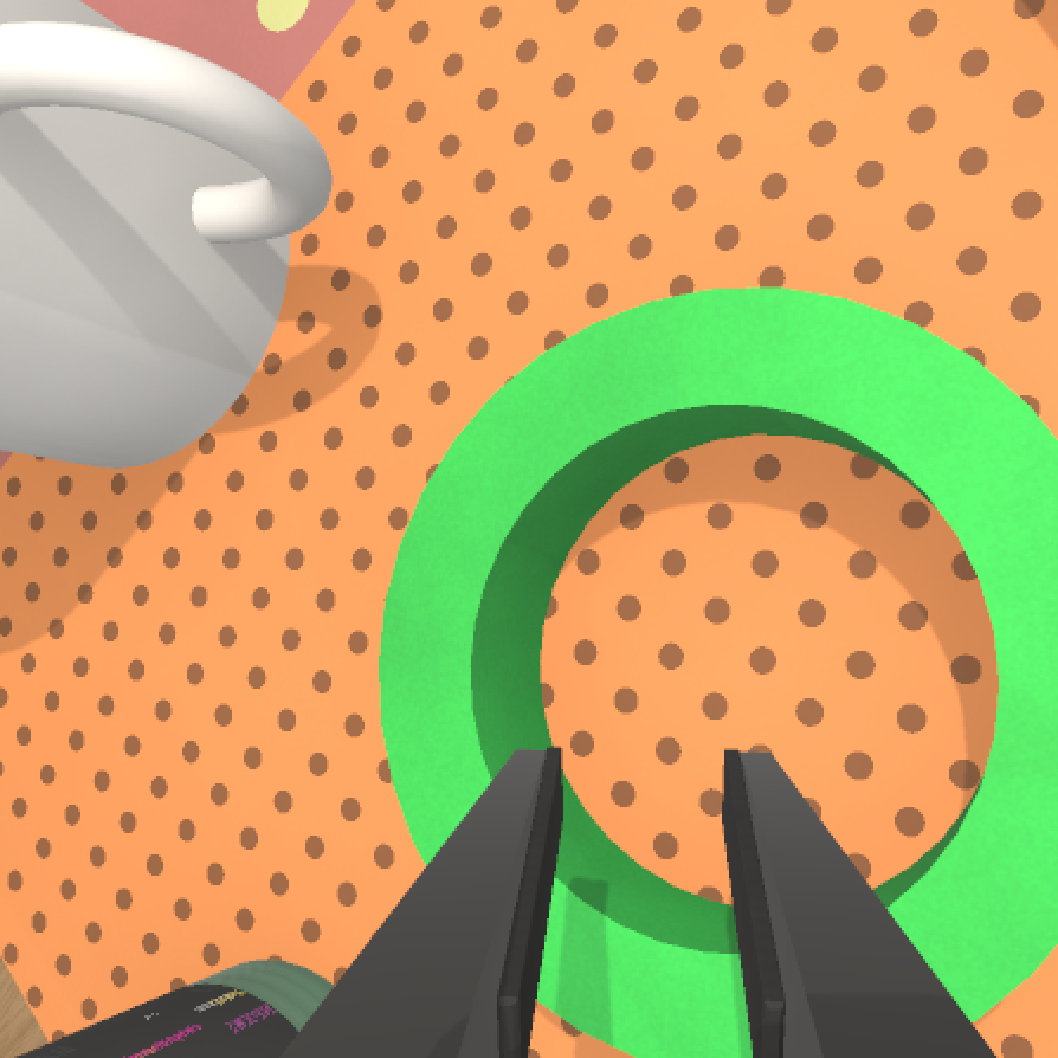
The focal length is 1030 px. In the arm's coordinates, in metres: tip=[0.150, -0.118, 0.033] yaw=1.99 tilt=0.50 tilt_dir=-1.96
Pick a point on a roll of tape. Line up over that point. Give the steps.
Roll of tape: pixel (654, 408)
Where the gripper would land: (770, 733)
Error right in the picture ≈ -0.012 m
Error up in the picture ≈ 0.048 m
Picture right, in the arm's axes = (cos(yaw), sin(yaw)) = (cos(1.99), sin(1.99)) = (-0.407, 0.913)
Picture up, in the arm's axes = (-sin(yaw), cos(yaw)) = (-0.913, -0.407)
Move = error right * picture right + error up * picture up = -0.012 * (-0.407, 0.913) + 0.048 * (-0.913, -0.407) = (-0.039, -0.030) m
Goal = tip + move = (0.150, -0.118) + (-0.039, -0.030) = (0.111, -0.148) m
Length of the move = sqrt((-0.039)^2 + (-0.030)^2) = 0.049 m
Lined up before the move (within 0.02 m)? 0.049 >= 0.02, so no
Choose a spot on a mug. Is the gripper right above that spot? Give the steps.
Mug: pixel (72, 230)
Where the gripper would land: (770, 733)
Error right in the picture ≈ -0.100 m
Error up in the picture ≈ 0.077 m
Picture right, in the arm's axes = (cos(yaw), sin(yaw)) = (cos(1.99), sin(1.99)) = (-0.407, 0.913)
Picture up, in the arm's axes = (-sin(yaw), cos(yaw)) = (-0.913, -0.407)
Move = error right * picture right + error up * picture up = -0.100 * (-0.407, 0.913) + 0.077 * (-0.913, -0.407) = (-0.030, -0.123) m
Goal = tip + move = (0.150, -0.118) + (-0.030, -0.123) = (0.120, -0.241) m
Length of the move = sqrt((-0.030)^2 + (-0.123)^2) = 0.127 m
Lined up (within 0.02 m)? 0.127 >= 0.02, so no
